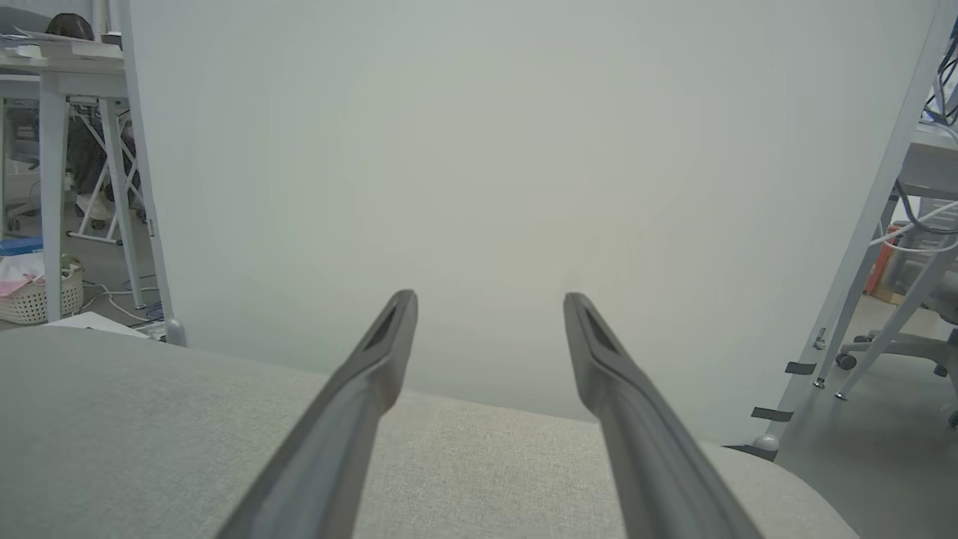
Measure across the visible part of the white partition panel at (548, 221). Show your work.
Actual size: about 117.7 cm
Endpoints: (159, 221), (856, 221)
Apparent size = 856 - 159 = 697 px
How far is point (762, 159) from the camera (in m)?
0.49
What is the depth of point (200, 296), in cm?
74.3
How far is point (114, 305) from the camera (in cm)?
129.7
